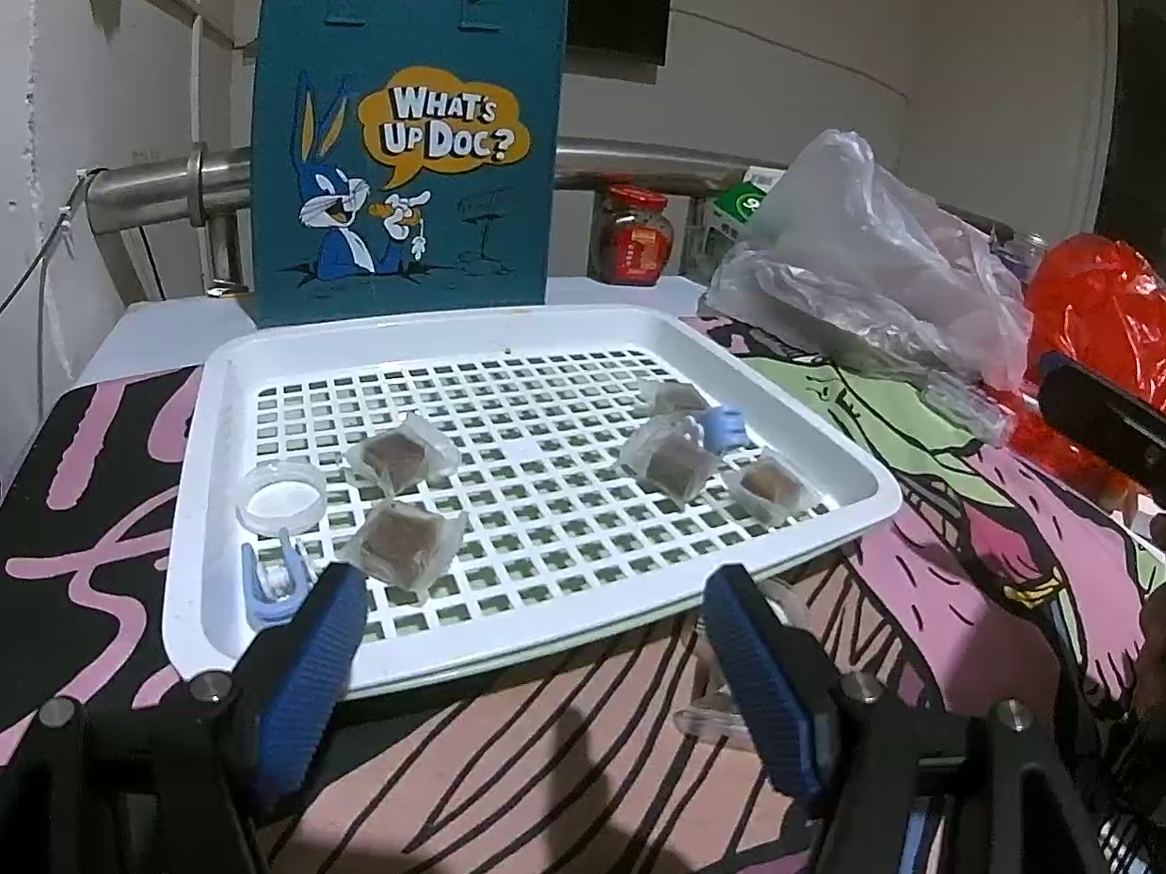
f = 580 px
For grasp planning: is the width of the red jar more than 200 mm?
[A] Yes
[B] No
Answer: [B]
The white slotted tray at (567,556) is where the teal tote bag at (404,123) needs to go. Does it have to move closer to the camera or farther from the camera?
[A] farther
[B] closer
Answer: [B]
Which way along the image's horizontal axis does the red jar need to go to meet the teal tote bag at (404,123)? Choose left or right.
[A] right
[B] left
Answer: [B]
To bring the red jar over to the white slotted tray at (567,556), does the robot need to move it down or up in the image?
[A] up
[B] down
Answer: [B]
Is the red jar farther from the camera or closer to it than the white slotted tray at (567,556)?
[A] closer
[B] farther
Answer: [B]
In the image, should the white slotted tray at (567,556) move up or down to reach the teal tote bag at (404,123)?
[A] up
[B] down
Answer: [A]
